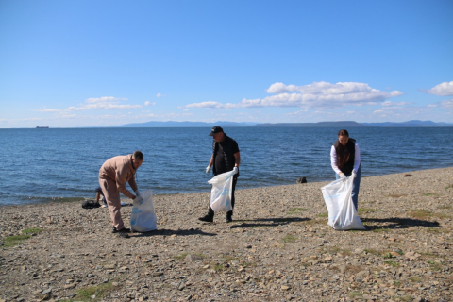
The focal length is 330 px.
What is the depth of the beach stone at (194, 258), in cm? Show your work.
Edges: (185, 258), (202, 258)
True size ≈ 30.0 cm
Size in the image = 202 − 185 = 17 px
Depth = focal length × true size ÷ size in the image = 330 × 30.0 ÷ 17 = 582.4 cm
